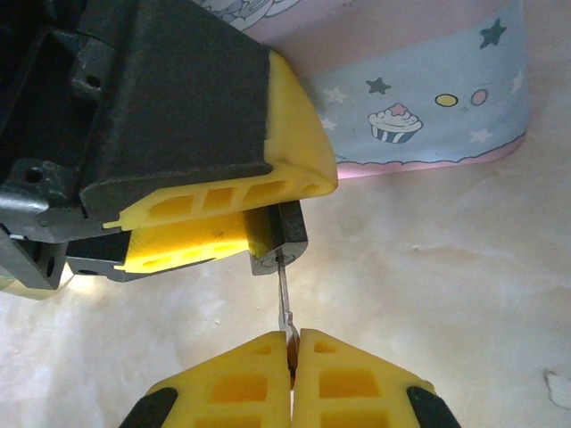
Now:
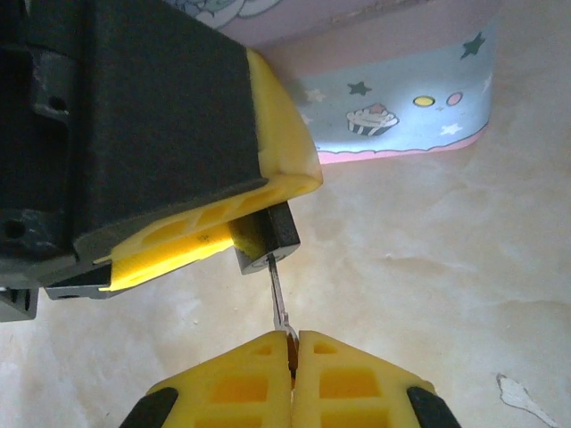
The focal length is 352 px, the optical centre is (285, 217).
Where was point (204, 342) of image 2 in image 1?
[224, 342]
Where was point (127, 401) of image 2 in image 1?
hidden
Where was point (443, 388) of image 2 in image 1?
[479, 387]
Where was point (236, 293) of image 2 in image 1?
[260, 292]
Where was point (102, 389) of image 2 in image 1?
[121, 391]
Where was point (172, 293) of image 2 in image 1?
[198, 295]
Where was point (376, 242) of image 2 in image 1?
[404, 234]
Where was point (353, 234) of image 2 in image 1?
[380, 228]
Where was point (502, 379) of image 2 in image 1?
[550, 376]
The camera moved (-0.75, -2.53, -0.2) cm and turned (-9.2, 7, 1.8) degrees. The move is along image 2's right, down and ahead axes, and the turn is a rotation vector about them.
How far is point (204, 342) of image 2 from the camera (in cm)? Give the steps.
In image 1: (224, 342)
Lens distortion: small
Without the rotation = (224, 342) rotated by (9.2, -7, -1.8) degrees = (185, 286)
Disparity in y = 286 - 342 = -56 px
Pixels from centre = 286 - 217 = 69 px
Depth = (focal length · move down - pixels from centre · move ahead) / disparity = (352 · (-2.53) - 69 · (-0.2)) / (-56) = (-890.56 - (-13.8)) / (-56) = -876.76 / (-56) = 15.7 cm
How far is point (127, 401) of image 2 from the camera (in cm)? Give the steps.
In image 1: hidden, so can't triangulate
Depth ≈ 16.7 cm
